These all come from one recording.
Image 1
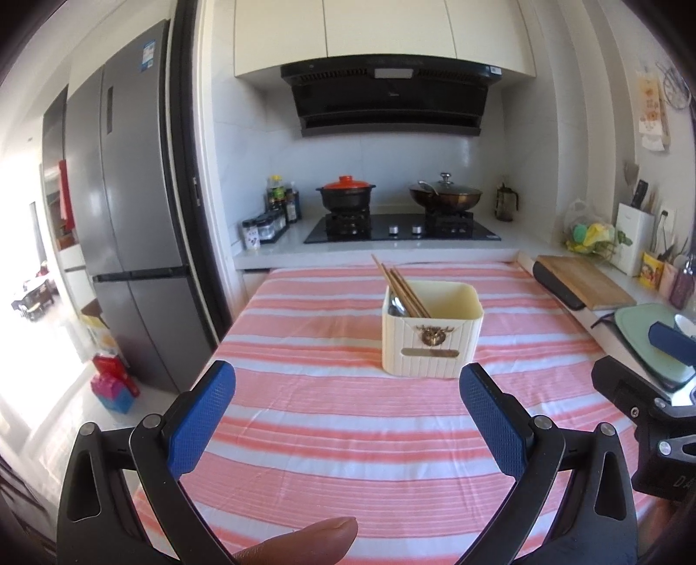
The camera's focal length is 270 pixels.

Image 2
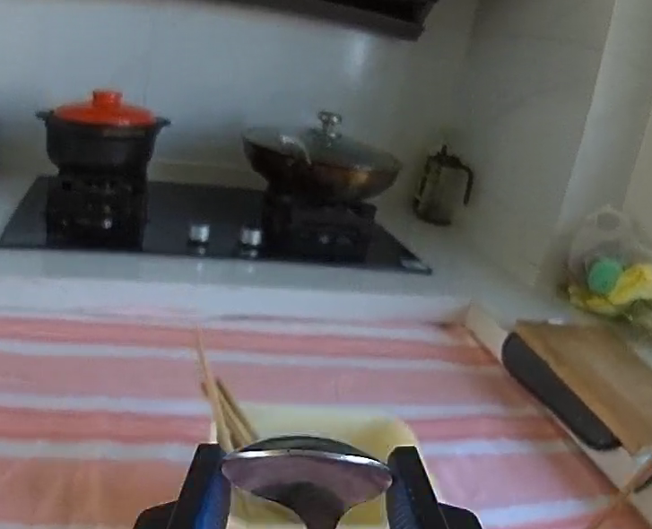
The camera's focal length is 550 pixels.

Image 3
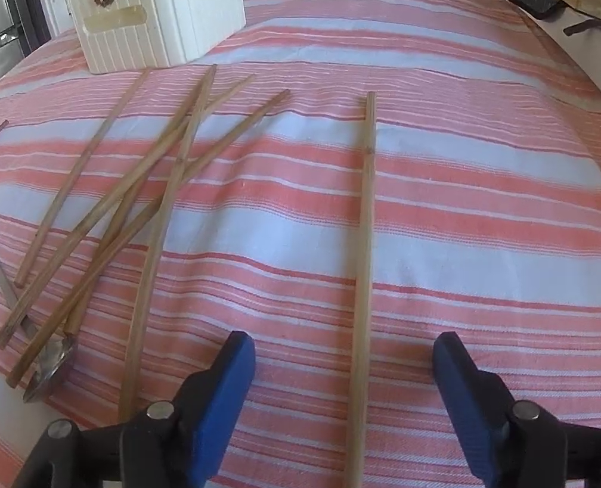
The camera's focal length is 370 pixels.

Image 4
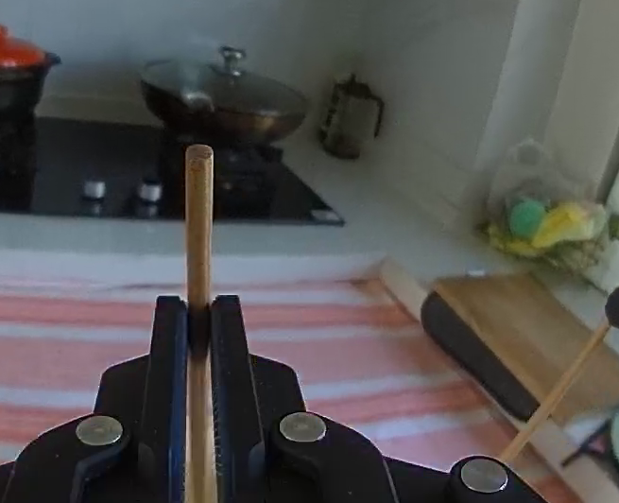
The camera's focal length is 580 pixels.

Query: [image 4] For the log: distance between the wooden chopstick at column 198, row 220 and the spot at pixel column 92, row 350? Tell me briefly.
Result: roughly 0.540 meters
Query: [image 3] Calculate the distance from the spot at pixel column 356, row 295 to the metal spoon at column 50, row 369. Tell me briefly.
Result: About 0.128 meters apart.
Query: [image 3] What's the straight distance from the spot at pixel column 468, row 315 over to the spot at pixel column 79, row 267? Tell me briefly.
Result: That's roughly 0.172 meters.
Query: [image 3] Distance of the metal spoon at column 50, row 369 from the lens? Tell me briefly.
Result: About 0.117 meters from the camera.
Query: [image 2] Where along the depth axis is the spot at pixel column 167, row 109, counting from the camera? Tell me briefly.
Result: The depth is 1.196 meters.
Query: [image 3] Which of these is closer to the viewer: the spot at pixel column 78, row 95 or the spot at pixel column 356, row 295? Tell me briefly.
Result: Pretty sure it's the spot at pixel column 356, row 295.
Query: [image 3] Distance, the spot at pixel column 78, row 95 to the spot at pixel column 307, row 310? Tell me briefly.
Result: I'd say 0.317 meters.
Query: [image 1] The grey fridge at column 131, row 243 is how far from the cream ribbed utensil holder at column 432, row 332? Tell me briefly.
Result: Just about 1.149 meters.
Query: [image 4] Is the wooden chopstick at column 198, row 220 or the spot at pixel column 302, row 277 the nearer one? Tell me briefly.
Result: The wooden chopstick at column 198, row 220, I think.
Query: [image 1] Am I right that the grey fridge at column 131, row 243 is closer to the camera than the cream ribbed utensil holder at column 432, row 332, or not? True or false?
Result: false
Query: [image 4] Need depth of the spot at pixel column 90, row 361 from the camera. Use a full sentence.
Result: The spot at pixel column 90, row 361 sits about 0.604 meters away.
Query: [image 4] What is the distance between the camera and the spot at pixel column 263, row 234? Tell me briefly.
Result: Roughly 0.885 meters.
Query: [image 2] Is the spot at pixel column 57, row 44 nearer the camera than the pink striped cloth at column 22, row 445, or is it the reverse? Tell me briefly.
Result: The pink striped cloth at column 22, row 445 is closest.
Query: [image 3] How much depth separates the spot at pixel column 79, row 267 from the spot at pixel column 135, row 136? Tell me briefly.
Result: Estimated 0.066 meters.
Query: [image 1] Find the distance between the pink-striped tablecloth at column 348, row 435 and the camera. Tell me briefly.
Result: About 0.340 meters from the camera.
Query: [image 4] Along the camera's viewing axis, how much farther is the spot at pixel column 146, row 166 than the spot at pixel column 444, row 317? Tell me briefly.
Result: Close to 0.163 meters.
